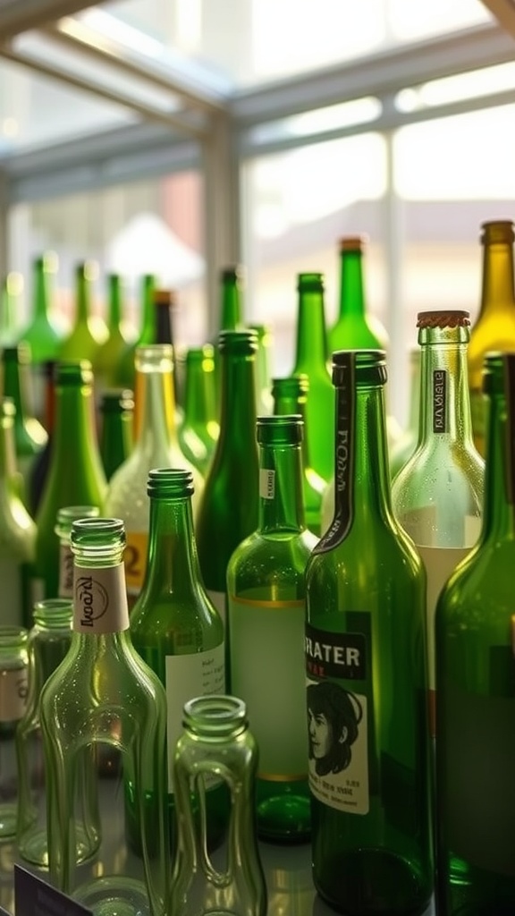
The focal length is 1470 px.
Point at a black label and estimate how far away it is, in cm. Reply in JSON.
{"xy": [342, 458], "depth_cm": 75.3}
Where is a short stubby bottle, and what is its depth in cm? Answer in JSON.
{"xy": [274, 631], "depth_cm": 82.3}
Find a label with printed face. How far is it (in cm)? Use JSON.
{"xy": [337, 719], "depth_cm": 74.8}
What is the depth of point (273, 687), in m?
0.827
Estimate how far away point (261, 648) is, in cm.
82.7
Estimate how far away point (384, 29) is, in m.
1.187
